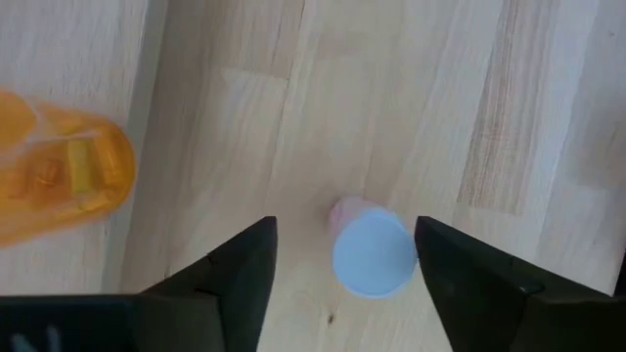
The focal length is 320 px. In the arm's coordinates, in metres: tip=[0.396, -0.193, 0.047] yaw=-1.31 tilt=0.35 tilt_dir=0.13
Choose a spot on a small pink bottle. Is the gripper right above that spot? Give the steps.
Small pink bottle: pixel (372, 251)
Where the gripper would land: (345, 234)
Error right in the image ≈ 0.006 m
Error up in the image ≈ -0.004 m
Image right, in the arm's axes = (cos(yaw), sin(yaw)) = (cos(-1.31), sin(-1.31)) = (0.258, -0.966)
Image up, in the arm's axes = (-sin(yaw), cos(yaw)) = (0.966, 0.258)
Move = error right * image right + error up * image up = 0.006 * (0.258, -0.966) + (-0.004) * (0.966, 0.258) = (-0.002, -0.007) m
Target = tip + move = (0.396, -0.193) + (-0.002, -0.007) = (0.394, -0.200) m
Length of the move = sqrt((-0.002)^2 + (-0.007)^2) = 0.007 m
Lined up (within 0.02 m)? 0.007 < 0.02, so yes
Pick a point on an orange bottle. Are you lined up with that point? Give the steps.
Orange bottle: pixel (59, 181)
Where the gripper would land: (345, 234)
Error right in the image ≈ -0.086 m
Error up in the image ≈ 0.019 m
Image right, in the arm's axes = (cos(yaw), sin(yaw)) = (cos(-1.31), sin(-1.31)) = (0.258, -0.966)
Image up, in the arm's axes = (-sin(yaw), cos(yaw)) = (0.966, 0.258)
Move = error right * image right + error up * image up = -0.086 * (0.258, -0.966) + 0.019 * (0.966, 0.258) = (-0.004, 0.088) m
Target = tip + move = (0.396, -0.193) + (-0.004, 0.088) = (0.392, -0.105) m
Length of the move = sqrt((-0.004)^2 + 0.088^2) = 0.088 m
Lined up (within 0.02 m)? 0.088 >= 0.02, so no
